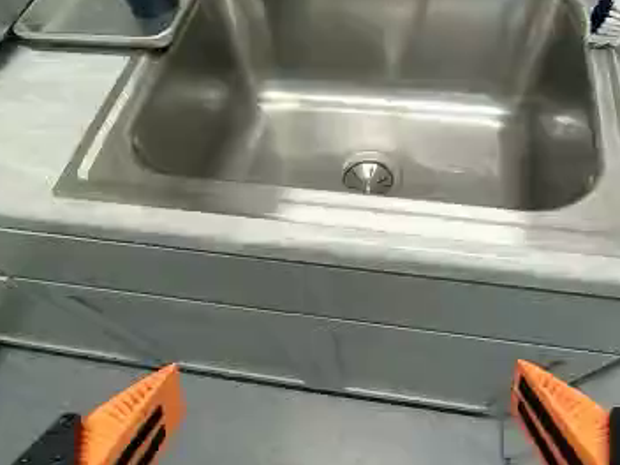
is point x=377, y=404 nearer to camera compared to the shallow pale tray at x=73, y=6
No.
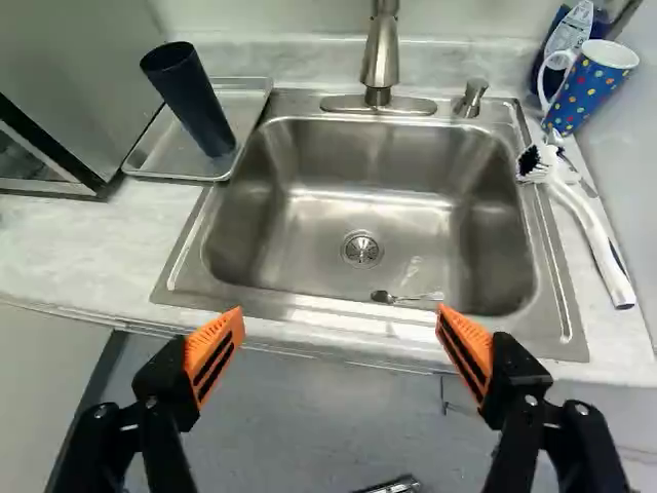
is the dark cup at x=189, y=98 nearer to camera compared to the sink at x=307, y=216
Yes.
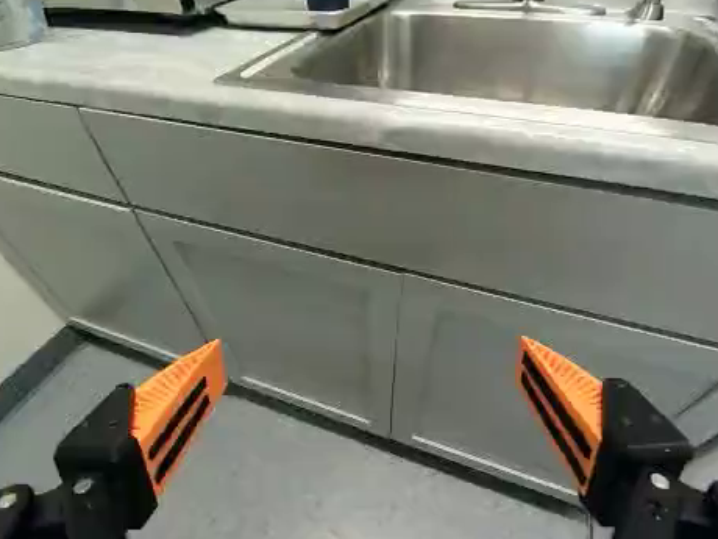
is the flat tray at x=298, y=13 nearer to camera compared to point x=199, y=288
Yes.
